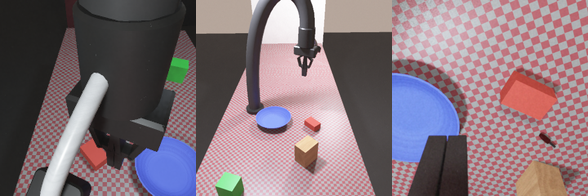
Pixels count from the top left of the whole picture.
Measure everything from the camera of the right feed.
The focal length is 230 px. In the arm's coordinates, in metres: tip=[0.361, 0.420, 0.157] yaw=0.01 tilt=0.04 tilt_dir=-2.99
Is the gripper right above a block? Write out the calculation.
Block: pixel (527, 96)
Going straight down, the gripper lands at: (472, 30)
Gap right in the picture ≈ 0.075 m
Gap up in the picture ≈ -0.080 m
Picture right, in the arm's axes = (cos(yaw), sin(yaw)) = (cos(0.01), sin(0.01)) = (1.000, 0.010)
Picture up, in the arm's axes = (-sin(yaw), cos(yaw)) = (-0.010, 1.000)
Move = gap right × picture right + gap up × picture up = 0.075 × (1.000, 0.010) + (-0.080) × (-0.010, 1.000) = (0.076, -0.079) m
New position = tip + move = (0.361, 0.420) + (0.076, -0.079) = (0.437, 0.341) m
Distance to move = √(0.076² + (-0.079)²) = 0.110 m
Lined up (within 0.02 m)? 0.110 ≥ 0.02, so no
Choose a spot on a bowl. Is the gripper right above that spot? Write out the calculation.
Bowl: pixel (399, 115)
Going straight down, the gripper lands at: (472, 30)
Gap right in the picture ≈ -0.119 m
Gap up in the picture ≈ -0.134 m
Picture right, in the arm's axes = (cos(yaw), sin(yaw)) = (cos(0.01), sin(0.01)) = (1.000, 0.010)
Picture up, in the arm's axes = (-sin(yaw), cos(yaw)) = (-0.010, 1.000)
Move = gap right × picture right + gap up × picture up = -0.119 × (1.000, 0.010) + (-0.134) × (-0.010, 1.000) = (-0.118, -0.135) m
New position = tip + move = (0.361, 0.420) + (-0.118, -0.135) = (0.243, 0.285) m
Distance to move = √((-0.118)² + (-0.135)²) = 0.179 m
Lined up (within 0.02 m)? 0.179 ≥ 0.02, so no
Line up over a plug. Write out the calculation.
Plug: pixel (546, 139)
Going straight down, the gripper lands at: (472, 30)
Gap right in the picture ≈ 0.118 m
Gap up in the picture ≈ -0.175 m
Picture right, in the arm's axes = (cos(yaw), sin(yaw)) = (cos(0.01), sin(0.01)) = (1.000, 0.010)
Picture up, in the arm's axes = (-sin(yaw), cos(yaw)) = (-0.010, 1.000)
Move = gap right × picture right + gap up × picture up = 0.118 × (1.000, 0.010) + (-0.175) × (-0.010, 1.000) = (0.120, -0.174) m
New position = tip + move = (0.361, 0.420) + (0.120, -0.174) = (0.481, 0.246) m
Distance to move = √(0.120² + (-0.174)²) = 0.211 m
Lined up to begin with (within 0.02 m)? 0.211 ≥ 0.02, so no
